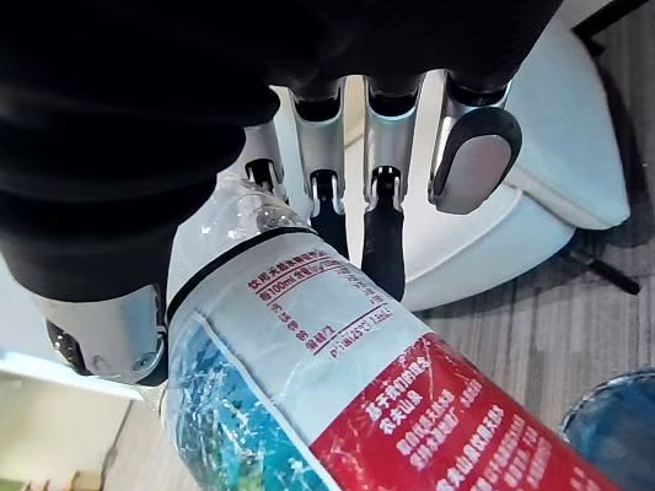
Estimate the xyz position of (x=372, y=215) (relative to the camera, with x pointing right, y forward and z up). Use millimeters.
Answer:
(17, 142, 12)

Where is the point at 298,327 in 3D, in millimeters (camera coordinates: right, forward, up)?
(-6, 81, -18)

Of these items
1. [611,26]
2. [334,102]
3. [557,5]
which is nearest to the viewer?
[557,5]

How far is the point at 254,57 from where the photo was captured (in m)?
0.051

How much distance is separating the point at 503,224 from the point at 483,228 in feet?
0.082

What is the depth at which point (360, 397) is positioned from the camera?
2.76 inches

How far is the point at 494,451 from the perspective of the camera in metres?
0.065

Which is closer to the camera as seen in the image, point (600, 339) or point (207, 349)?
point (207, 349)

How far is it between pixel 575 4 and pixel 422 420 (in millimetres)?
1074

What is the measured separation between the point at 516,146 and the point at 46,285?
0.361 feet

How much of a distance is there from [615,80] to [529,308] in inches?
20.67

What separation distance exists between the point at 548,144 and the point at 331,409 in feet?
1.731

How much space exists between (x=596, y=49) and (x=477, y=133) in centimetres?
106.5

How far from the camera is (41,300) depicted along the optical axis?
6.4 cm

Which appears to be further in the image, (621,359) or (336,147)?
(621,359)

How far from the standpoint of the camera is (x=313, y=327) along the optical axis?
0.081 metres

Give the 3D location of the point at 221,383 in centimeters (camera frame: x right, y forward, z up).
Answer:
(-2.2, 7.7, -2.9)

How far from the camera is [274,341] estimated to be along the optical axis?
0.079 meters

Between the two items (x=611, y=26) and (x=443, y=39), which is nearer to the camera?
(x=443, y=39)

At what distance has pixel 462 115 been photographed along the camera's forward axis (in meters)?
0.094

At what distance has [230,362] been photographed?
7.8 cm

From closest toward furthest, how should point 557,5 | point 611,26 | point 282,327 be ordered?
point 557,5, point 282,327, point 611,26

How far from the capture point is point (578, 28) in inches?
34.06
